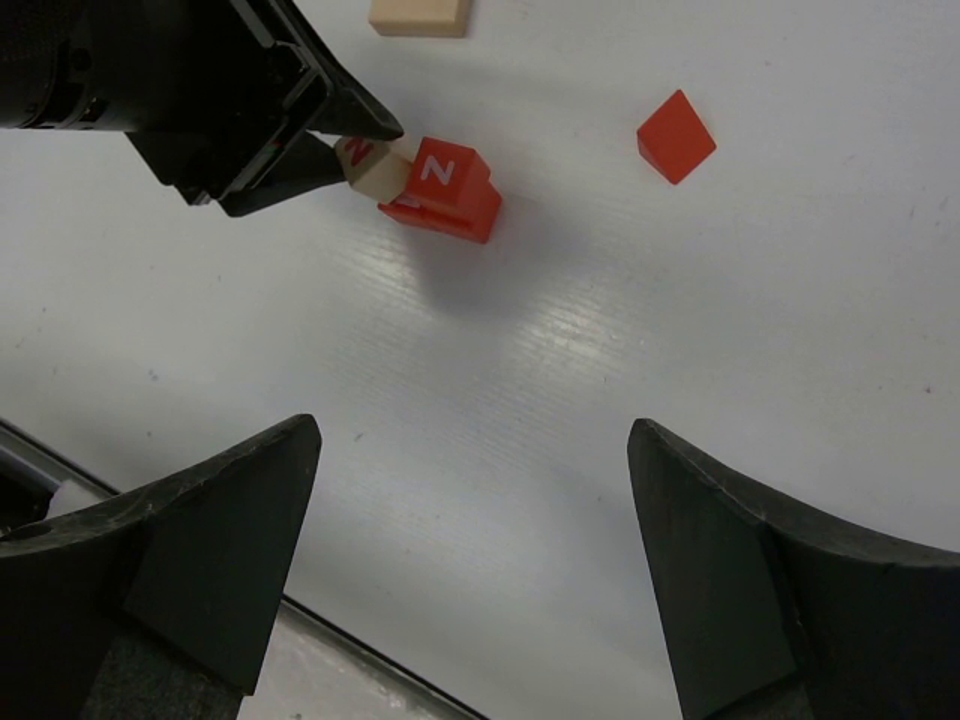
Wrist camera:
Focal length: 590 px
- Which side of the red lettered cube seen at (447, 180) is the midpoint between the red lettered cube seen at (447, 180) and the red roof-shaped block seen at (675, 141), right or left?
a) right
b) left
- a)
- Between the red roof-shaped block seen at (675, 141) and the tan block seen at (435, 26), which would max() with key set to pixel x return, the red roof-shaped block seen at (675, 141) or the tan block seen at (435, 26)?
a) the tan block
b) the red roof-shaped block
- b)
